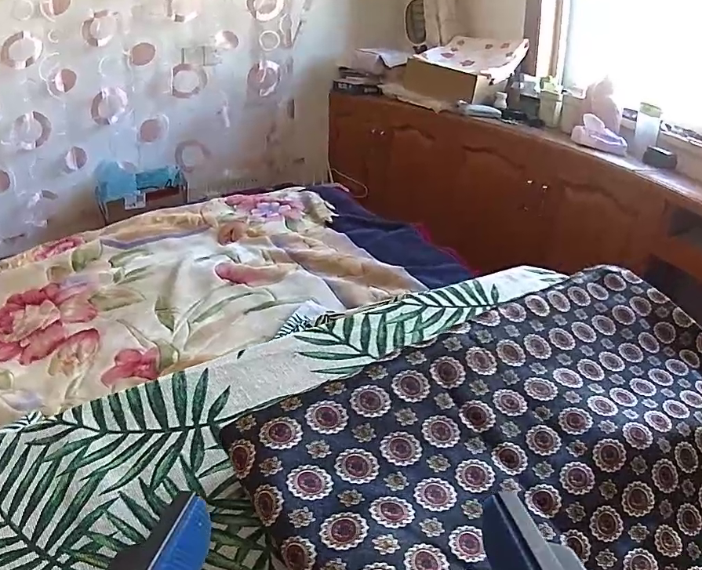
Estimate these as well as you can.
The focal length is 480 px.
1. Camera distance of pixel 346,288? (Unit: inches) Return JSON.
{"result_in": 34.1}
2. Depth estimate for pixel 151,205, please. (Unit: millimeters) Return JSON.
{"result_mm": 1531}
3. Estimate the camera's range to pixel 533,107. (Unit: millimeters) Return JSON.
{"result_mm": 1547}
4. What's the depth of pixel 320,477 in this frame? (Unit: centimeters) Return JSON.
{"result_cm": 15.7}
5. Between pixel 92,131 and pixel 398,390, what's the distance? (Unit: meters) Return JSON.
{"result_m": 1.739}
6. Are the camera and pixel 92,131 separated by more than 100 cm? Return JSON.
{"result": true}
